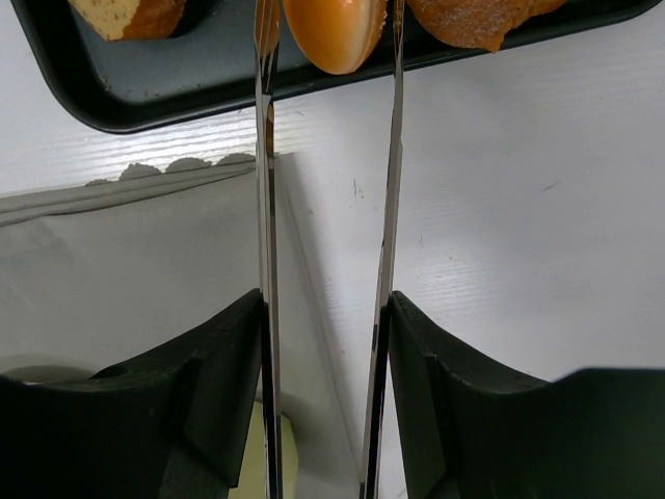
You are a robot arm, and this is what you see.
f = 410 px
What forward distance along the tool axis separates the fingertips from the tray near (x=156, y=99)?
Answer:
Around 14.4 centimeters forward.
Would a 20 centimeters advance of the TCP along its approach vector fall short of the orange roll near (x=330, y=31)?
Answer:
no
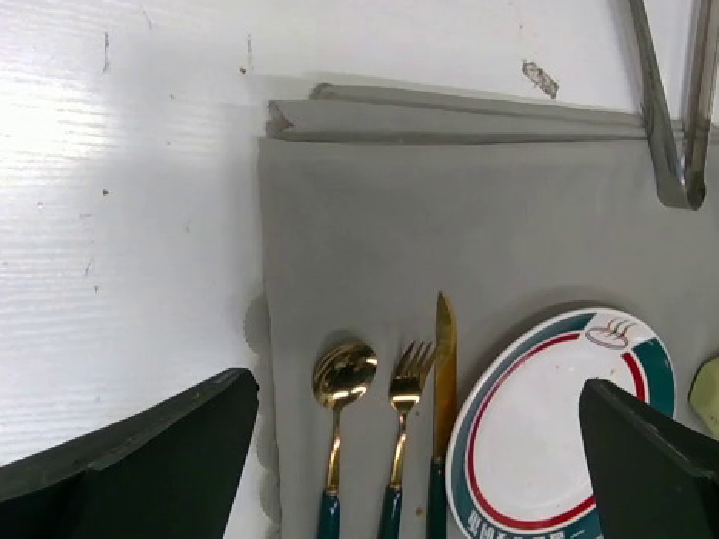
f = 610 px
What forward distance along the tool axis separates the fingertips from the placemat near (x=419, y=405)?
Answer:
Around 12.5 centimeters forward.
